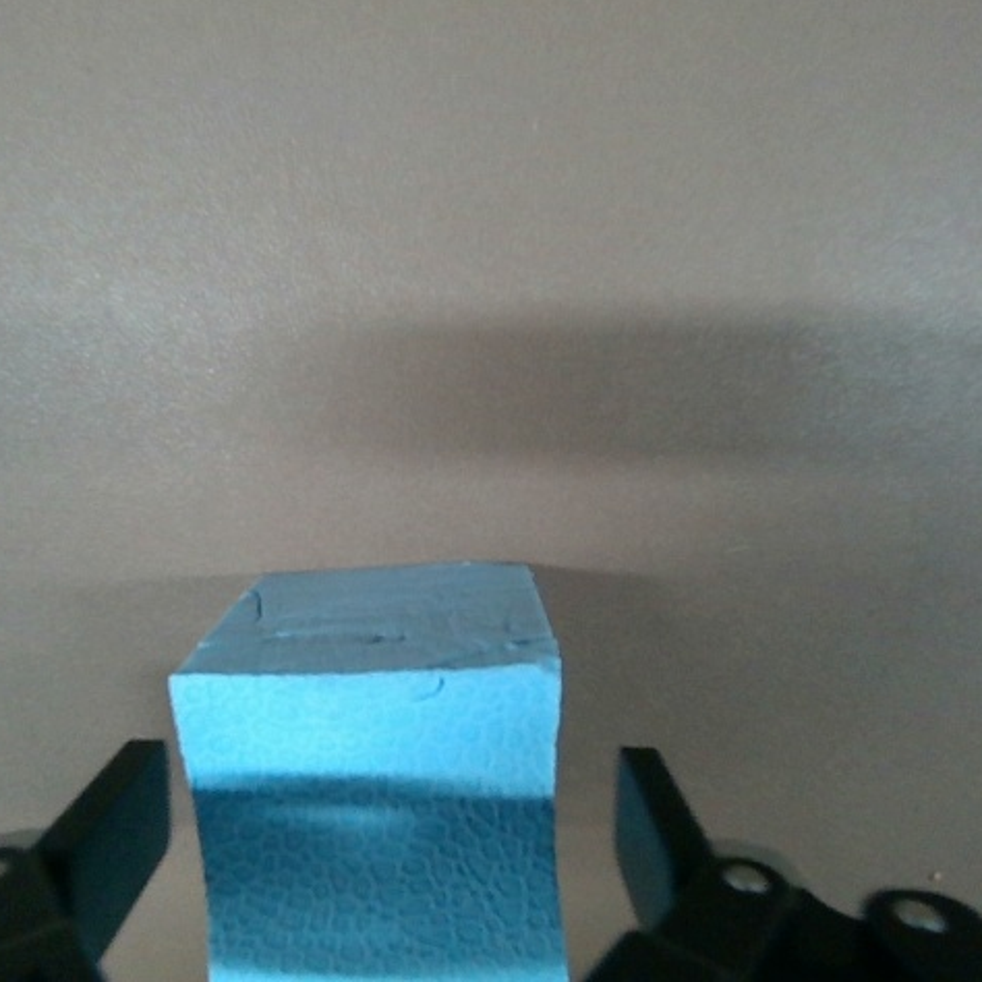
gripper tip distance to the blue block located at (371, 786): 5.1cm
